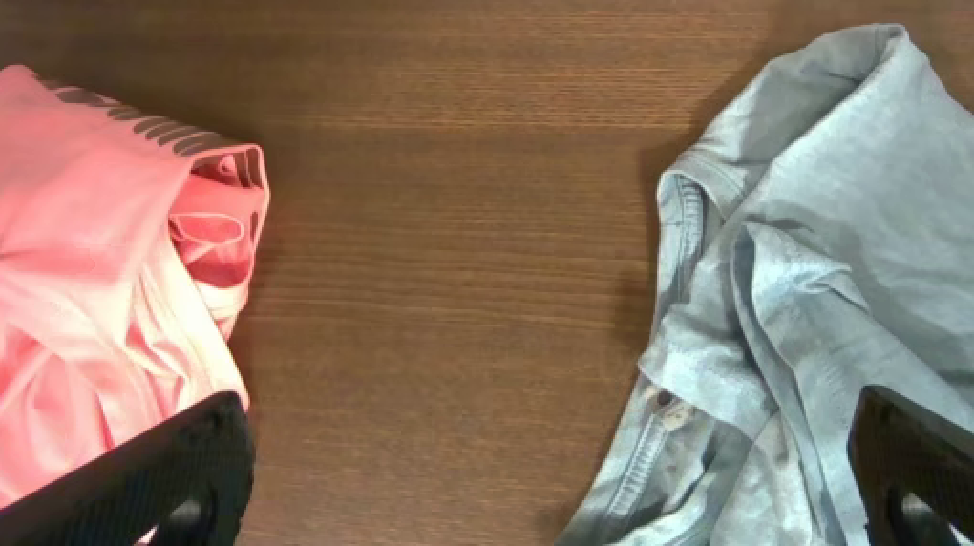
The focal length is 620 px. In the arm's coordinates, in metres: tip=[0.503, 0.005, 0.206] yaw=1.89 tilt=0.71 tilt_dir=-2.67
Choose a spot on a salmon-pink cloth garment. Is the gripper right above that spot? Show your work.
Salmon-pink cloth garment: pixel (105, 201)
Spot straight below the gripper: (610, 380)
Offset right in the picture ≈ -0.231 m
Offset up in the picture ≈ 0.078 m
Picture right, in the arm's axes = (cos(yaw), sin(yaw)) = (cos(1.89), sin(1.89)) = (-0.314, 0.949)
Picture up, in the arm's axes = (-sin(yaw), cos(yaw)) = (-0.949, -0.314)
Move = offset right × picture right + offset up × picture up = -0.231 × (-0.314, 0.949) + 0.078 × (-0.949, -0.314) = (-0.001, -0.244) m
Goal = tip + move = (0.503, 0.005) + (-0.001, -0.244) = (0.502, -0.239) m
Length of the move = √((-0.001)² + (-0.244)²) = 0.244 m
Lined up (within 0.02 m)? 0.244 ≥ 0.02, so no
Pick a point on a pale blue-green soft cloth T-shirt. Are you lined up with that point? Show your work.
Pale blue-green soft cloth T-shirt: pixel (883, 260)
Spot straight below the gripper: (610, 380)
Offset right in the picture ≈ 0.127 m
Offset up in the picture ≈ 0.055 m
Picture right, in the arm's axes = (cos(yaw), sin(yaw)) = (cos(1.89), sin(1.89)) = (-0.314, 0.949)
Picture up, in the arm's axes = (-sin(yaw), cos(yaw)) = (-0.949, -0.314)
Move = offset right × picture right + offset up × picture up = 0.127 × (-0.314, 0.949) + 0.055 × (-0.949, -0.314) = (-0.092, 0.103) m
Goal = tip + move = (0.503, 0.005) + (-0.092, 0.103) = (0.411, 0.108) m
Length of the move = √((-0.092)² + 0.103²) = 0.138 m
Lined up (within 0.02 m)? 0.138 ≥ 0.02, so no
